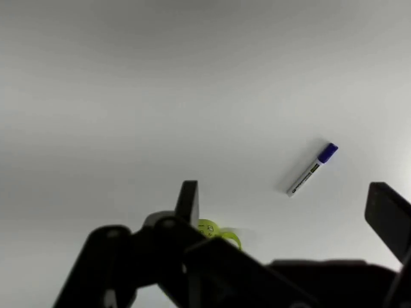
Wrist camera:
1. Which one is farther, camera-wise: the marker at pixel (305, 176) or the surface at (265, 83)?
The marker at pixel (305, 176) is farther.
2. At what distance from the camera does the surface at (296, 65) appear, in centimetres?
Around 47.6 centimetres.
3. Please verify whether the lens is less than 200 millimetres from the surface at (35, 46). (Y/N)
N
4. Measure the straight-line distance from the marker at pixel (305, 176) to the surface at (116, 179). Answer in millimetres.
It comes to 345 millimetres.
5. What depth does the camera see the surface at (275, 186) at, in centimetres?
60.1 centimetres or so.
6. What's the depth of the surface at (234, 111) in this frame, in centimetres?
Approximately 51.1 centimetres.
